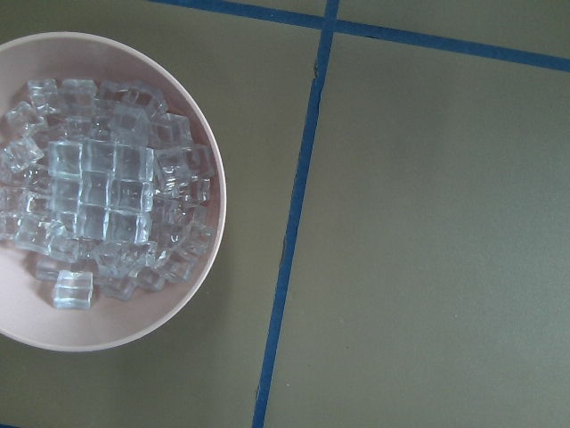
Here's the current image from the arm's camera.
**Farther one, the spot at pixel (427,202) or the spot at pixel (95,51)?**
spot at pixel (427,202)

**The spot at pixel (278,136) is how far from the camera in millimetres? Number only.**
346

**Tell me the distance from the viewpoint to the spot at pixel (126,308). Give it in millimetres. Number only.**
312

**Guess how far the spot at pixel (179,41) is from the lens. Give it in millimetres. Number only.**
342

